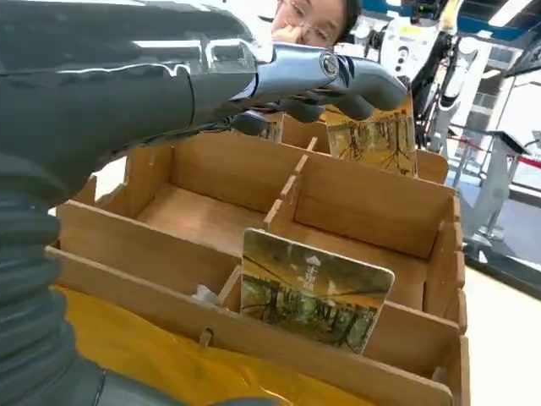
far object the spot at pixel column 78, row 277 vs the spot at pixel column 204, row 184 ... spot at pixel column 204, row 184
d(the spot at pixel column 308, row 369, the spot at pixel column 230, row 233) (centimeters) ... 10.8
closest between the spot at pixel column 506, row 165 and the spot at pixel column 308, row 369 ... spot at pixel column 308, row 369
camera-to-spot at pixel column 172, row 191 distance (centimeters) ... 26.2
the spot at pixel column 410, row 283 depth value (centimeters) ... 21.0
the spot at pixel column 230, row 233 depth estimate (centimeters) ... 22.9
line length the spot at pixel column 204, row 184 to the spot at pixel column 172, row 191 (centimeters) ... 2.2
